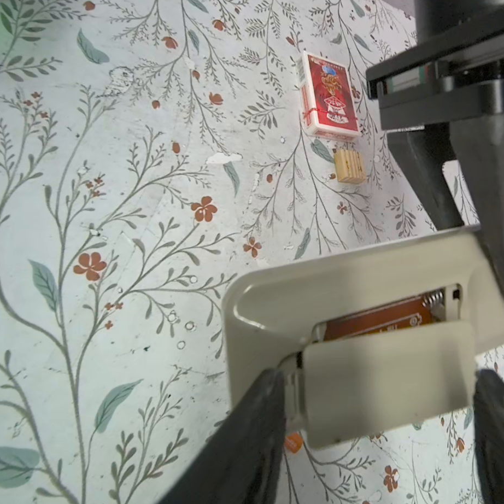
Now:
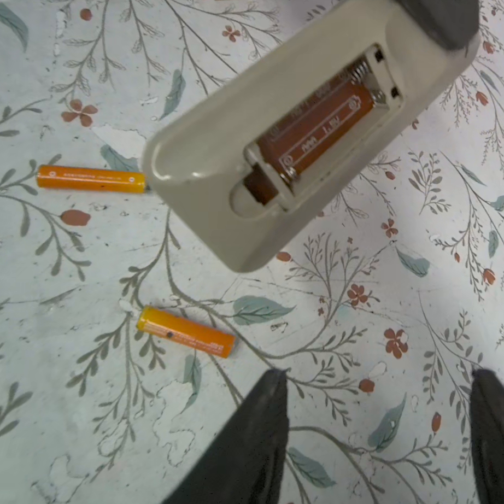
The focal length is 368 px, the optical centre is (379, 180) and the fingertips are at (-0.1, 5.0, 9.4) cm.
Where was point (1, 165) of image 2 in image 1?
[207, 273]
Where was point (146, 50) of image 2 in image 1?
[294, 210]
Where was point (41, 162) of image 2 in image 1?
[227, 276]
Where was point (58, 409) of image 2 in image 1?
[198, 455]
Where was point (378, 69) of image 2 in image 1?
[450, 304]
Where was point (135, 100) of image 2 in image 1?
[282, 245]
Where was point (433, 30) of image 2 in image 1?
out of view
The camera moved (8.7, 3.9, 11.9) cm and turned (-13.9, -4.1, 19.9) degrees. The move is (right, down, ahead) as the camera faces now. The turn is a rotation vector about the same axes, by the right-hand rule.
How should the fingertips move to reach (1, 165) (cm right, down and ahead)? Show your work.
Same point in image 1: (207, 273)
Lens distortion: small
Without the rotation = (207, 273) rotated by (13.9, 4.1, -19.9) degrees = (268, 227)
Shift in x = 268 - 1 = 267 px
Pixels from centre = 268 - 379 = -111 px
Depth = (focal length · move right - pixels from centre · move ahead) / shift = (368 · 8.7 - (-111) · 11.9) / 267 = (3201.6 - (-1320.9)) / 267 = 4522.5 / 267 = 16.9 cm
Right of the camera = (x - centre x) · depth / focal length = (1 - 379) · 16.9 / 368 = -17.4 cm
Down from the camera = (y - centre y) · depth / focal length = (165 - 180) · 16.9 / 368 = -0.7 cm
From the fingertips = (right, down, depth) - fingertips = (-17.4, -0.7, 16.9) - (-0.1, 5.0, 9.4) = (-17.3, -5.7, 7.5) cm
Would the fingertips close on that exact spot? no
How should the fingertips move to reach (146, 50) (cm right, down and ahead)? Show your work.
Same point in image 1: (294, 210)
Lens distortion: small
Without the rotation = (294, 210) rotated by (13.9, 4.1, -19.9) degrees = (321, 145)
Shift in x = 321 - 146 = 175 px
Pixels from centre = 321 - 379 = -58 px
Depth = (focal length · move right - pixels from centre · move ahead) / shift = (368 · 8.7 - (-58) · 11.9) / 175 = (3201.6 - (-690.2)) / 175 = 3891.8 / 175 = 22.2 cm
Right of the camera ≈ -14.1 cm
Down from the camera ≈ -7.4 cm
From the fingertips = (right, down, depth) - fingertips = (-14.1, -7.4, 22.2) - (-0.1, 5.0, 9.4) = (-14.0, -12.4, 12.8) cm
Would the fingertips close on that exact spot? no
